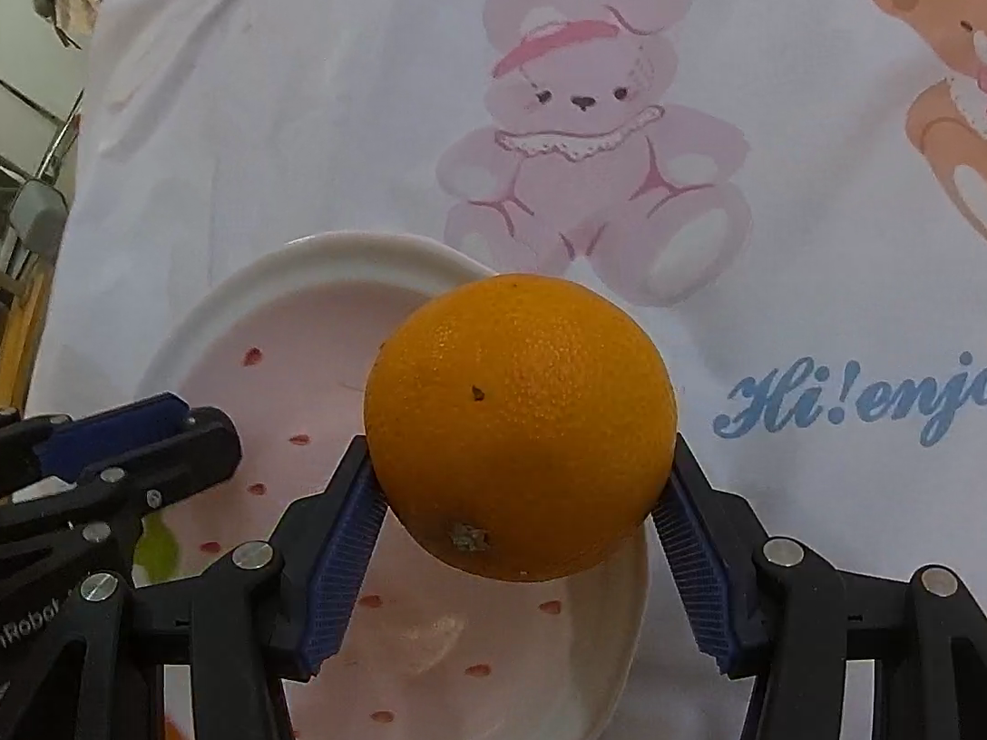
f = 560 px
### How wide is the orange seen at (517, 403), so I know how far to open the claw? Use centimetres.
5.9

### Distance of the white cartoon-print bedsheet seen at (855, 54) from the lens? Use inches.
6.1

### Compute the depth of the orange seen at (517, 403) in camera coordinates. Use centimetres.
9.5

